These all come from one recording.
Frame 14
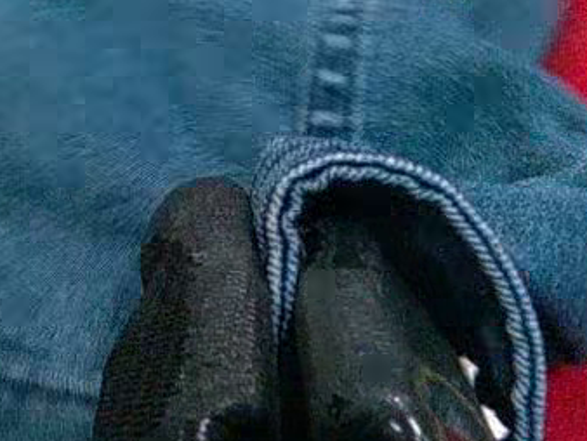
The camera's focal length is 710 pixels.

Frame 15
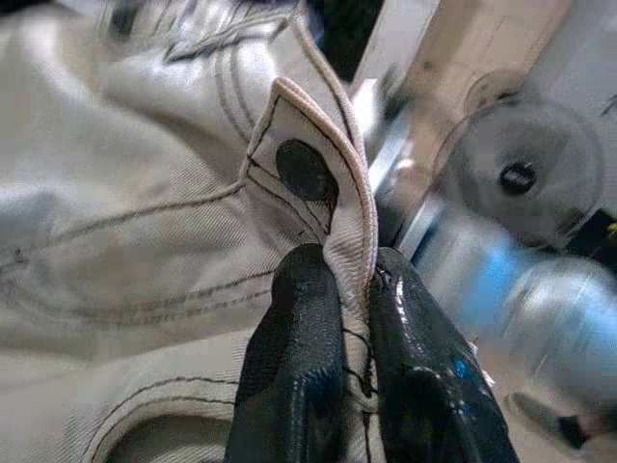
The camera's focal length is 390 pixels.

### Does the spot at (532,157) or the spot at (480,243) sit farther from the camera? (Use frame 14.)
the spot at (532,157)

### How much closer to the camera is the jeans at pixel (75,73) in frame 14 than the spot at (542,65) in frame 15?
75.1 centimetres

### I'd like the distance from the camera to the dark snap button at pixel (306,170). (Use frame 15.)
8.4 centimetres

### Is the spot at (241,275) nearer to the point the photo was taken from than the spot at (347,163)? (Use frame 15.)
no

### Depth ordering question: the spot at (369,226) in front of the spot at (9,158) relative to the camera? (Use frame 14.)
yes

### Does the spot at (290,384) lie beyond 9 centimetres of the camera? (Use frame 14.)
no

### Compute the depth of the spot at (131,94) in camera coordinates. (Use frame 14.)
12.6 centimetres

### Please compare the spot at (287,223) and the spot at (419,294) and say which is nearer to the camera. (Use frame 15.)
the spot at (419,294)

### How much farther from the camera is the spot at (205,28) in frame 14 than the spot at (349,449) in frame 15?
6.7 centimetres

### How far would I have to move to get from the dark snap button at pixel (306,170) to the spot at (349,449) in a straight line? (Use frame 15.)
5.4 centimetres

